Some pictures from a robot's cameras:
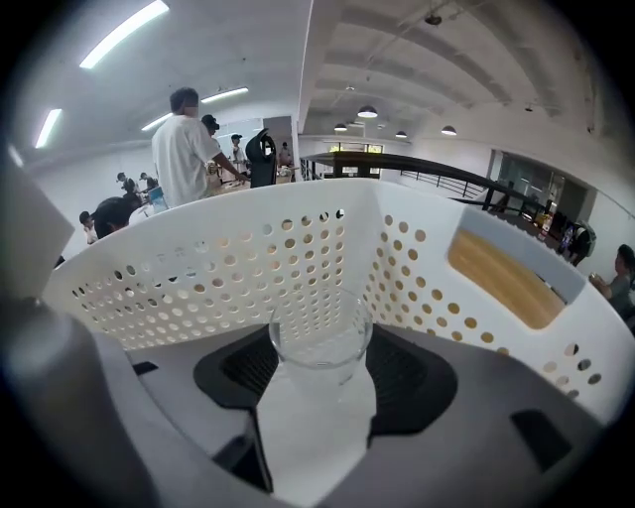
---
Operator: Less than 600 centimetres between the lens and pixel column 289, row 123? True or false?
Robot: true
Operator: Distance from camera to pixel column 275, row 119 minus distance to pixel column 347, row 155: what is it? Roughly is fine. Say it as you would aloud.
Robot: three hundred three centimetres
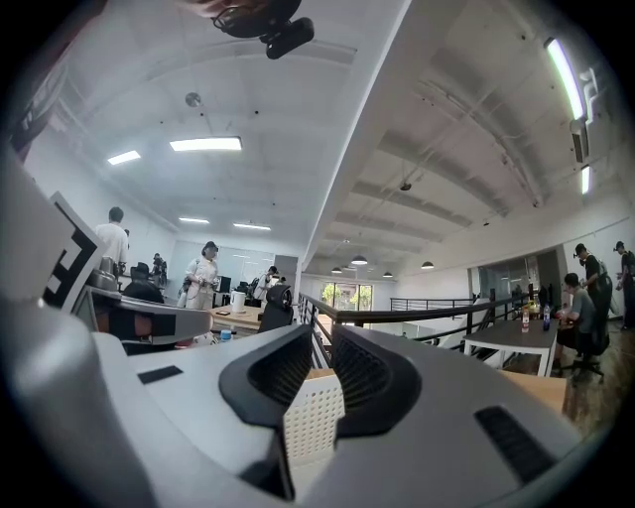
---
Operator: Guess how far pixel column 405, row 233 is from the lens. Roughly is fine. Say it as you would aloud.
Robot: five hundred twenty-eight centimetres
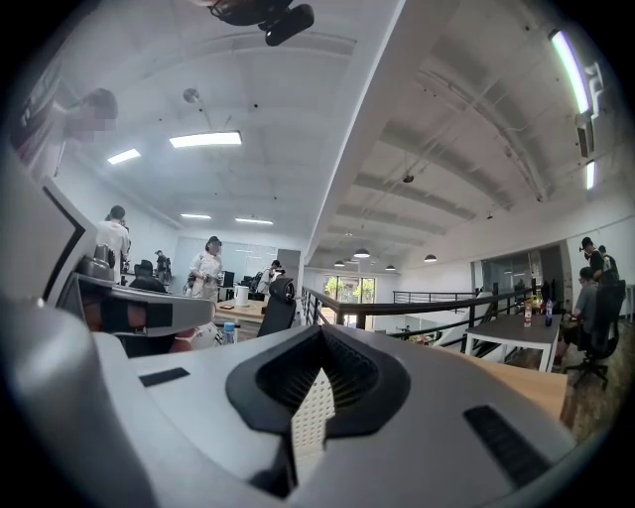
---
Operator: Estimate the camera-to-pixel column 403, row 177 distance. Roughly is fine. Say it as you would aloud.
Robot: two hundred twenty-two centimetres
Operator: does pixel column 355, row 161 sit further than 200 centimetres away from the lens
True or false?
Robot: false
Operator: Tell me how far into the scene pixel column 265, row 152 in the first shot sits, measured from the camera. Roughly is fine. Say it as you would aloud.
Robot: sixty-five centimetres
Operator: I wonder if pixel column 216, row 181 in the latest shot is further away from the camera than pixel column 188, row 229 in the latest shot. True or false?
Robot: false
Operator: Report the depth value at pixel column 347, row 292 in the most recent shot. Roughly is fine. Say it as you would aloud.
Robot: six hundred ninety-four centimetres
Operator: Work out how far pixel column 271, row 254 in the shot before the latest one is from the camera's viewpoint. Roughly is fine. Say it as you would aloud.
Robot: five hundred fifty-eight centimetres
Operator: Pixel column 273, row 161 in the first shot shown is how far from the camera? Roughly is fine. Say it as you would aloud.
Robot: sixty-two centimetres
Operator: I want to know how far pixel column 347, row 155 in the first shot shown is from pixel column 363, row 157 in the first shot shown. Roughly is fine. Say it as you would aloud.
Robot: nine centimetres
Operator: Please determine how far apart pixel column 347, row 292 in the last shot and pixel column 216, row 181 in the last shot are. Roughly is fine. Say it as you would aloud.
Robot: six hundred seventy-five centimetres
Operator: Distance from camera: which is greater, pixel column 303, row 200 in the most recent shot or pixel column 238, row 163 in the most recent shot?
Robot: pixel column 303, row 200 in the most recent shot
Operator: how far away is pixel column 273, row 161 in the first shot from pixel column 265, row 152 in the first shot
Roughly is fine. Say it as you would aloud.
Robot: nine centimetres
